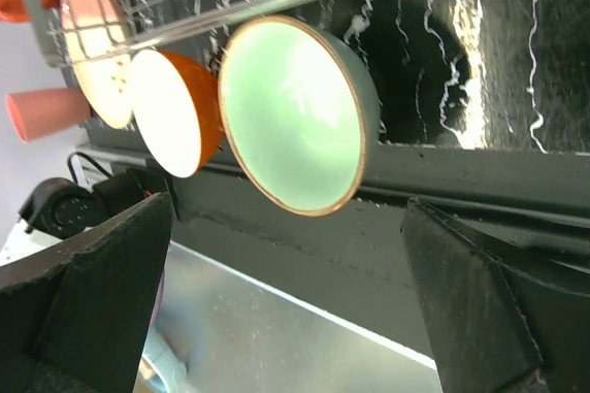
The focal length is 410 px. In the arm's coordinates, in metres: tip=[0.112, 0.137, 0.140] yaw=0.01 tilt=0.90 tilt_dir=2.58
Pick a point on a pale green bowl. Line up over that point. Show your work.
Pale green bowl: at (300, 104)
Where the gripper would land: (449, 117)
Error right in the image: about -0.092 m
Error up in the image: about -0.008 m (measured parallel to the ground, though from here the point appears above the landing spot)
Image right, in the arm's axes = (cos(yaw), sin(yaw)) = (cos(0.01), sin(0.01)) = (1.000, 0.010)
Image up, in the arm's axes = (-sin(yaw), cos(yaw)) = (-0.010, 1.000)
Move = error right * image right + error up * image up = -0.092 * (1.000, 0.010) + (-0.008) * (-0.010, 1.000) = (-0.092, -0.009) m
Target = tip + move = (0.112, 0.137) + (-0.092, -0.009) = (0.020, 0.128) m
Distance to move = sqrt((-0.092)^2 + (-0.009)^2) = 0.092 m
Lined up to begin with (within 0.02 m)? 0.092 >= 0.02, so no
